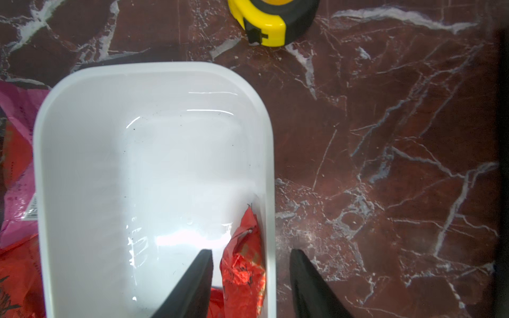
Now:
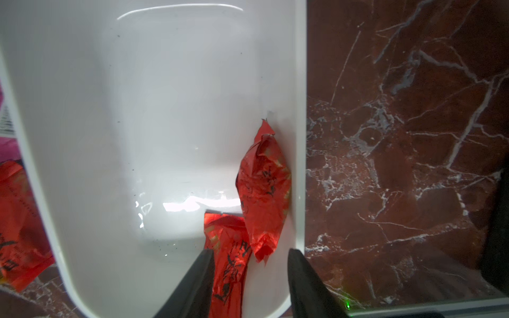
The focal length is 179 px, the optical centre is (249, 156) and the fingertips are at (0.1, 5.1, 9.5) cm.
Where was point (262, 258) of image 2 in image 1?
out of view
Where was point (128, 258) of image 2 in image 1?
out of view
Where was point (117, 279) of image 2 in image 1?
out of view
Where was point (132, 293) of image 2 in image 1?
out of view
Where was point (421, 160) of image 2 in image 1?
[406, 246]
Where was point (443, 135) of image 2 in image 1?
[425, 223]
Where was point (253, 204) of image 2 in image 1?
[233, 292]
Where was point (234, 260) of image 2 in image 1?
out of view
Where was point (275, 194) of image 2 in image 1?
[252, 286]
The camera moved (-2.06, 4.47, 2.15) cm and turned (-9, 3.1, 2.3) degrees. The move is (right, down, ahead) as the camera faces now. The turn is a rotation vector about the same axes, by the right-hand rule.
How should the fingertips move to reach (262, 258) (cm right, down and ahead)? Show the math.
In image 1: out of view, so can't triangulate
Depth by eye ≈ 12.7 cm
Right of the camera ≈ 0.9 cm
Down from the camera ≈ 6.8 cm
From the fingertips = (right, down, depth) − fingertips = (0.9, 6.8, 12.7) − (0.1, 5.1, 9.5) = (0.8, 1.7, 3.2) cm
Between the fingers? no
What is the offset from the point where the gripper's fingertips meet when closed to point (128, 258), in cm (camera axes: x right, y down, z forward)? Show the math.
In image 1: out of view, so can't triangulate
Depth by eye ≈ 16.9 cm
Right of the camera ≈ -11.5 cm
Down from the camera ≈ 9.0 cm
From the fingertips = (right, down, depth) − fingertips = (-11.5, 9.0, 16.9) − (0.1, 5.1, 9.5) = (-11.6, 3.9, 7.4) cm
Between the fingers? no
